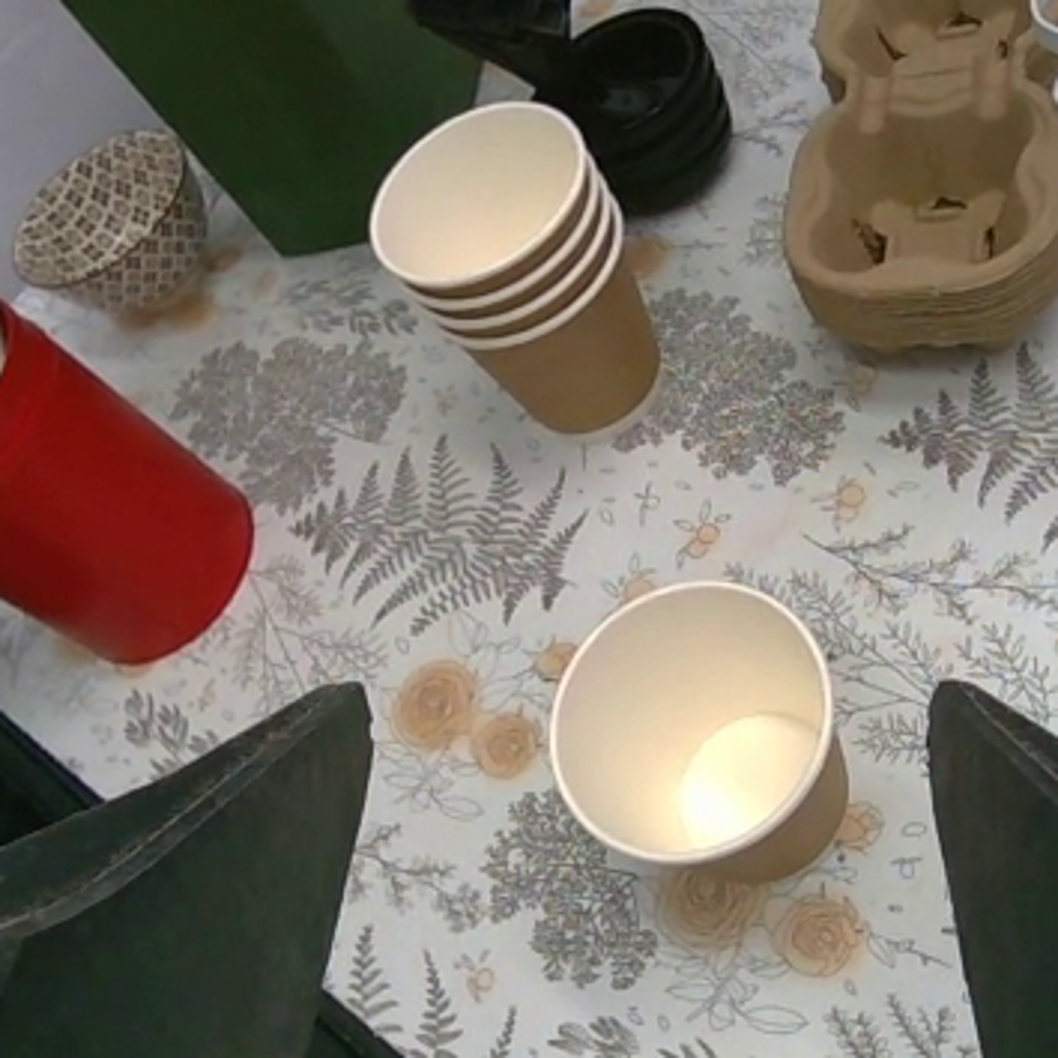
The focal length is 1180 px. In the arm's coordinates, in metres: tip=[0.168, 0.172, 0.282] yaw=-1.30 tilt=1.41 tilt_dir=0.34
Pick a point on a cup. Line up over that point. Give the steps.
Cup: at (691, 724)
Where the gripper would land: (949, 1025)
Error right in the image ≈ -0.078 m
Error up in the image ≈ 0.105 m
Image right, in the arm's axes = (cos(yaw), sin(yaw)) = (cos(-1.30), sin(-1.30)) = (0.267, -0.964)
Image up, in the arm's axes = (-sin(yaw), cos(yaw)) = (0.964, 0.267)
Move = error right · image right + error up · image up = -0.078 · (0.267, -0.964) + 0.105 · (0.964, 0.267) = (0.080, 0.103) m
New position = tip + move = (0.168, 0.172) + (0.080, 0.103) = (0.248, 0.275) m
Length of the move = √(0.080² + 0.103²) = 0.130 m
Lined up already (within 0.02 m)? 0.130 ≥ 0.02, so no
